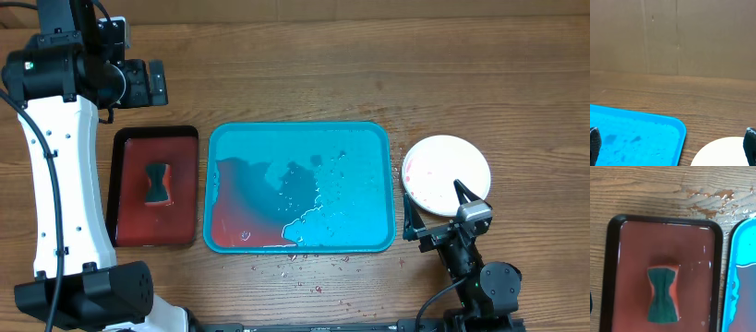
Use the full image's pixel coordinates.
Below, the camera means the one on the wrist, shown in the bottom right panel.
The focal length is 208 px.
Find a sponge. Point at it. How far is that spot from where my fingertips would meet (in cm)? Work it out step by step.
Where the fingertips would meet: pixel (690, 296), depth ≈ 9.5 cm
Sponge: pixel (663, 294), depth ≈ 33.9 cm
Ahead = object depth - fingertip depth = 33.9 - 9.5 = 24.4 cm
Right of the fingertips ≈ -4.8 cm
Down from the fingertips ≈ 8.4 cm
Distance = √(ahead² + right² + down²) = √(24.4² + (-4.8)² + 8.4²) = 26.2 cm
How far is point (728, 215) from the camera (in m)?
0.375
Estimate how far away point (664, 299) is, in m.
0.339
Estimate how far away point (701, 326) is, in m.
0.362
